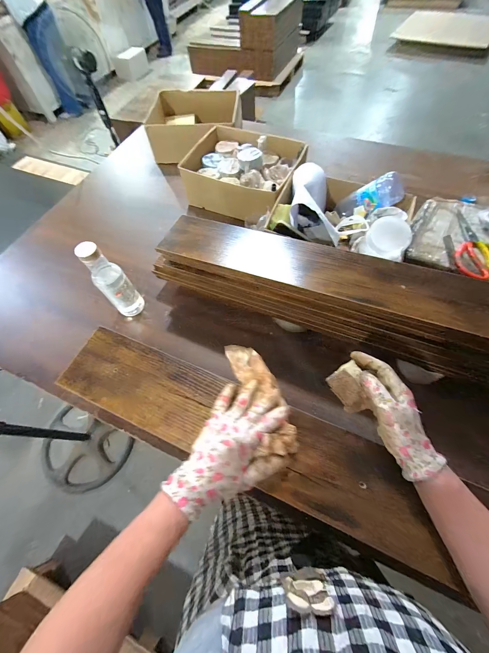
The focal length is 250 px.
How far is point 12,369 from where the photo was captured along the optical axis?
1.994 feet

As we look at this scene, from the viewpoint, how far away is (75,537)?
106.5 cm

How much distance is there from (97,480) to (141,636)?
1.864 ft

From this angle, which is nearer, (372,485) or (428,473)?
(428,473)

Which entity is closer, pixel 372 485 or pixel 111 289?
pixel 372 485

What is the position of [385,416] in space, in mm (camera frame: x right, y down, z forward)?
(178, 114, 320)

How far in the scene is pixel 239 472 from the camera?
0.319m

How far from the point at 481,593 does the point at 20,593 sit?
1.362 m

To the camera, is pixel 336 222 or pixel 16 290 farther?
pixel 16 290

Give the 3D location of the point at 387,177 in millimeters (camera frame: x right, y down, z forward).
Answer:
(327, -342, 581)

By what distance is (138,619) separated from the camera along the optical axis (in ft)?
2.828

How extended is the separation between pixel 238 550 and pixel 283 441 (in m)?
0.235

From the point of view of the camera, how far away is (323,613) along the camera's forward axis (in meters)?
0.210

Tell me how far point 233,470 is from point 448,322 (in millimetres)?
382

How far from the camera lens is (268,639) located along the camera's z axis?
0.201m

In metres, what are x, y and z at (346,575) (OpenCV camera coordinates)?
(0.109, 0.265, 0.270)

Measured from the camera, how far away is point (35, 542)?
1.063 m

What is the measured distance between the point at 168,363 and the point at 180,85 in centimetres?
265.1

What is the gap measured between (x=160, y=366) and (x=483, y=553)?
0.464 metres

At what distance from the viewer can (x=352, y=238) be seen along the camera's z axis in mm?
647

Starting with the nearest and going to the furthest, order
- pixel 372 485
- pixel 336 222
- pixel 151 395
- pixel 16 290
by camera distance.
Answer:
pixel 372 485
pixel 151 395
pixel 336 222
pixel 16 290

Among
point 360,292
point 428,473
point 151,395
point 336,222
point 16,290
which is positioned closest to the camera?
point 428,473

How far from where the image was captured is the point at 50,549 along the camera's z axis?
1.050 m
